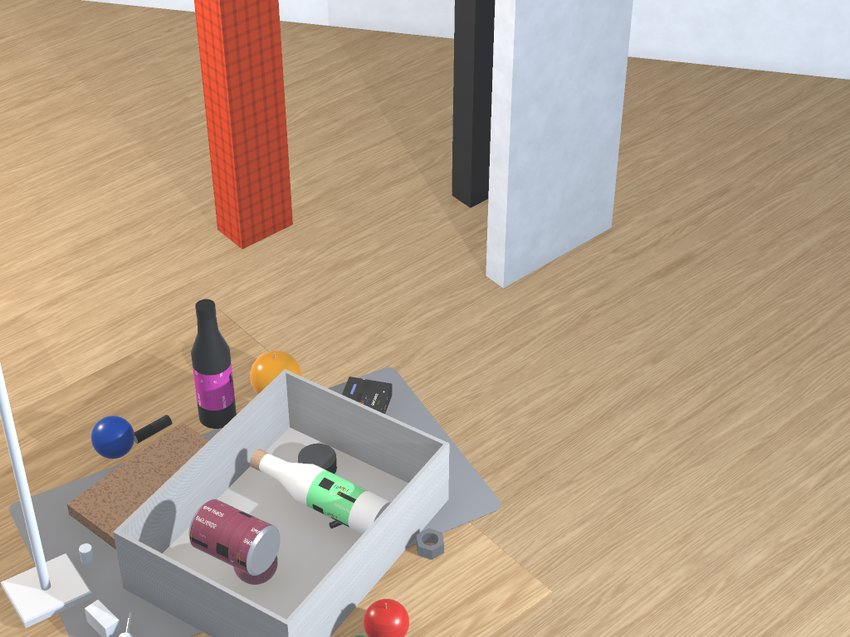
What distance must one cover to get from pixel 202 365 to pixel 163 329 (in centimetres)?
122.9

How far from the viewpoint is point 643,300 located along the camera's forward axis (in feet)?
12.352

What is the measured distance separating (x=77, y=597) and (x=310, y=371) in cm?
133.9

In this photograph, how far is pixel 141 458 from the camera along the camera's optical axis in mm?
2483

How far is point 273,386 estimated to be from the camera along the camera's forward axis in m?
2.472

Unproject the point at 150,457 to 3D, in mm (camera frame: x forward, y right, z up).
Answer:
(2484, -422, -214)

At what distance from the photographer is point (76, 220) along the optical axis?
3998 millimetres

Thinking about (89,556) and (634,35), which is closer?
(89,556)

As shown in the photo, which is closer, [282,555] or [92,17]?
[282,555]

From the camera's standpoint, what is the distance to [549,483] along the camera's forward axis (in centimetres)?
331.7

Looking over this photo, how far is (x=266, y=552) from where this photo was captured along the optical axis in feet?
7.340

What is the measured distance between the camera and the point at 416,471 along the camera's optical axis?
244.6 cm

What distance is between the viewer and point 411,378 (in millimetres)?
3559

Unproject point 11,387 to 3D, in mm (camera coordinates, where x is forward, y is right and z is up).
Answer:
(3535, -905, -152)

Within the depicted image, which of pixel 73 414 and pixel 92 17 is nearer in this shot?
pixel 73 414

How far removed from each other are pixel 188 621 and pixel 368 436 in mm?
400

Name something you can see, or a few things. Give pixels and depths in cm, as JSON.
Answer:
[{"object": "cap", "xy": [86, 554], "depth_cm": 233.8}, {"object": "battery", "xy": [152, 429], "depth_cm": 254.6}]

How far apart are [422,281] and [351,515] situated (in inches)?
60.00
